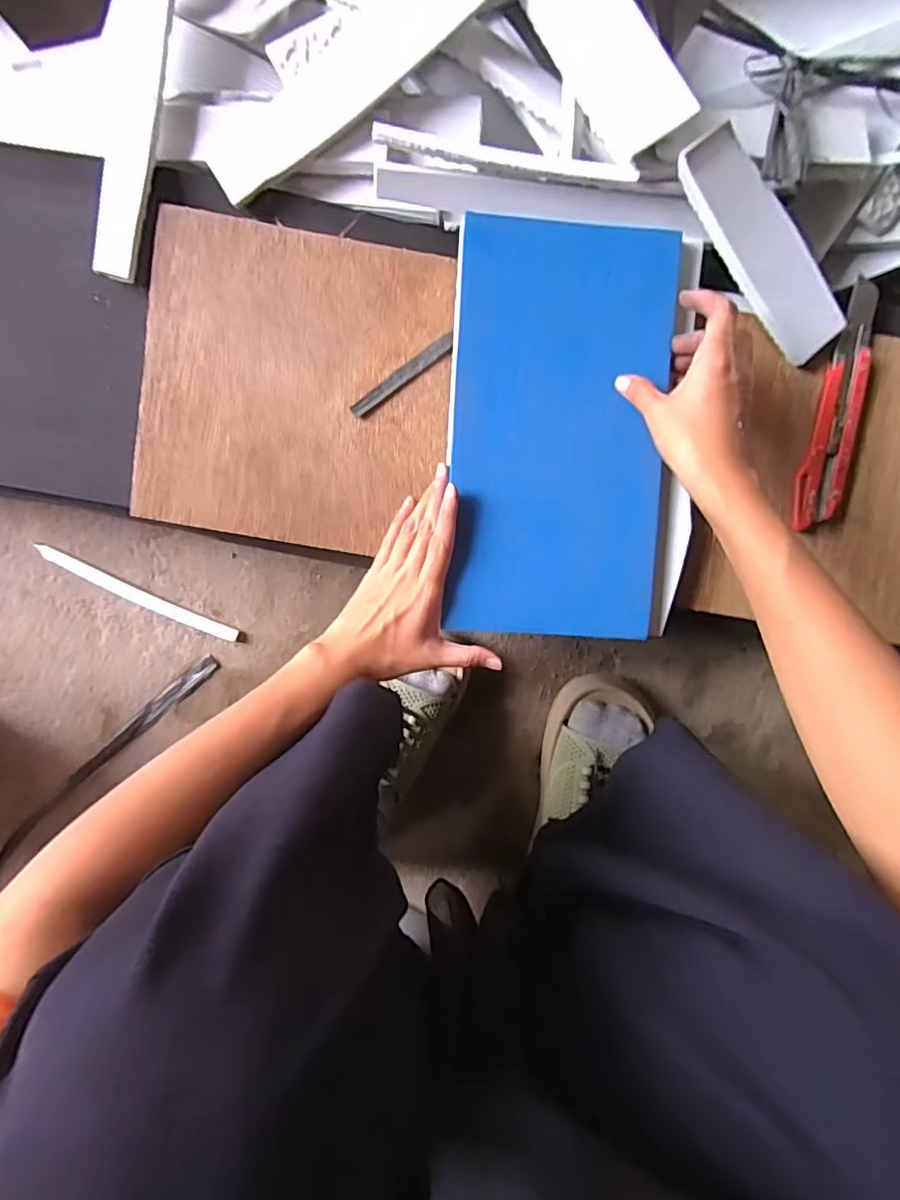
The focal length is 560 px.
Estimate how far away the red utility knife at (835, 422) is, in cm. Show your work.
Opposite edges: (875, 283), (806, 532)
Real span across the line of sight ≈ 19.2 cm
Span in pixels = √((875 − 806)² + (532 − 283)²) = 258 px
Depth = focal length × real span / span in pixels = 560 × 19.2 / 258 = 41.7 cm
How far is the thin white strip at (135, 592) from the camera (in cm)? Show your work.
Opposite edges: (34, 548), (243, 641)
Real span across the line of sight ≈ 21.1 cm
Span in pixels = √((243 − 34)² + (641 − 548)²) = 229 px
Depth = focal length × real span / span in pixels = 560 × 21.1 / 229 = 51.6 cm
